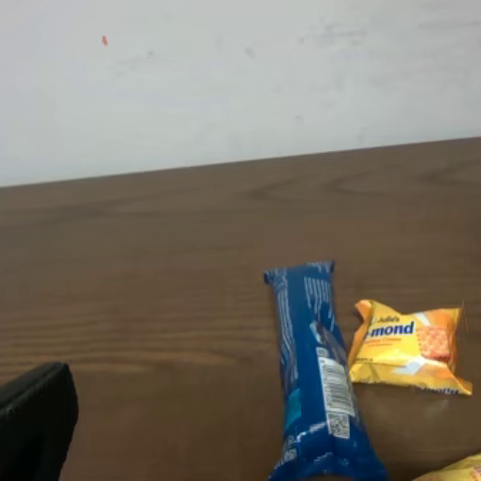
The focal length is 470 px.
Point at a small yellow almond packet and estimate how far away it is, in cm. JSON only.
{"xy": [403, 347], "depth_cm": 27.8}
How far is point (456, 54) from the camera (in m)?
0.55
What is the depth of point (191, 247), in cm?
44.7
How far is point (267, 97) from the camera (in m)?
0.58
